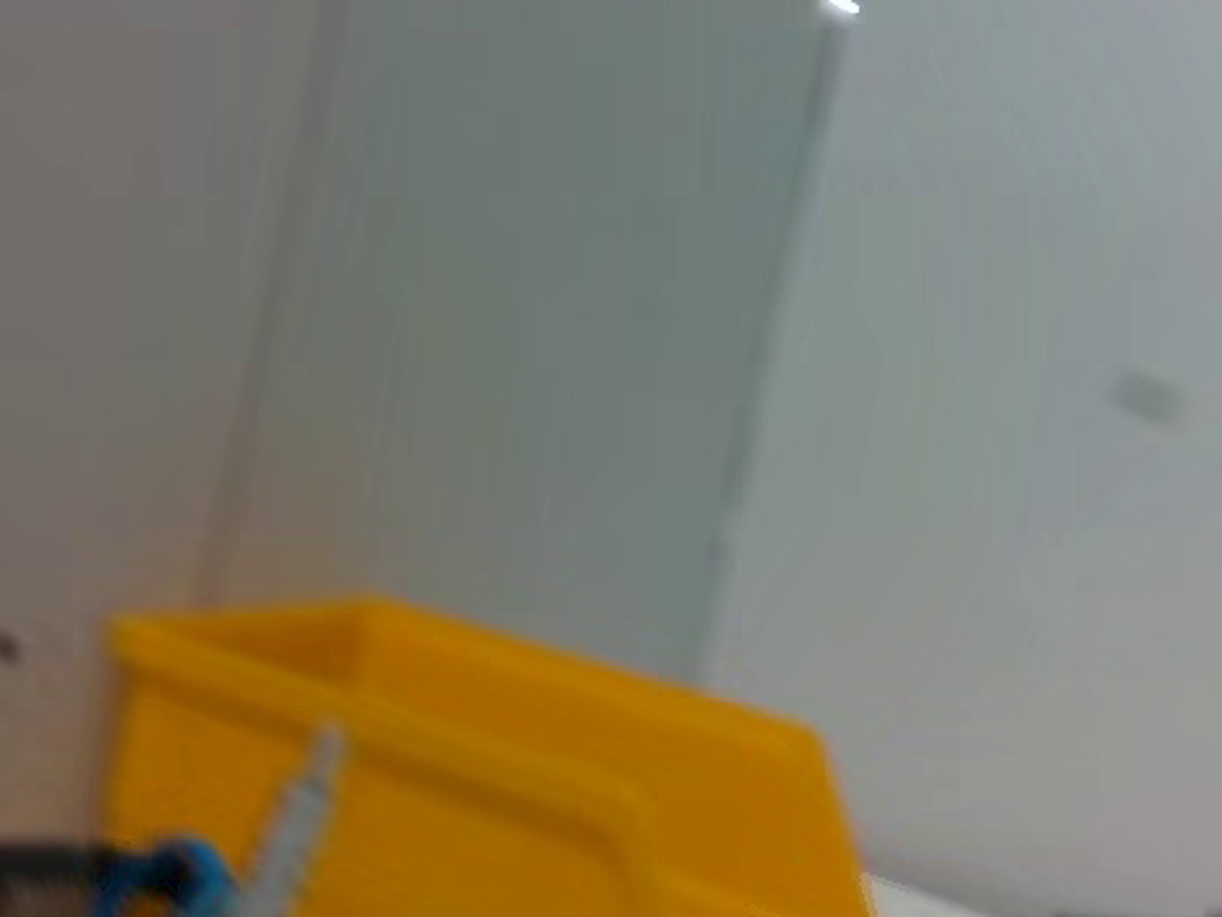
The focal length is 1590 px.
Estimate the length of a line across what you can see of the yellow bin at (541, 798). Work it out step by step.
True span: about 22.4 cm
Edges: (113, 774), (826, 774)
Span in the image = 826 - 113 = 713 px
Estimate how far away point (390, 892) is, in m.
0.440
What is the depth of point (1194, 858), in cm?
75.8
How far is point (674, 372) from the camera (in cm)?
78.8
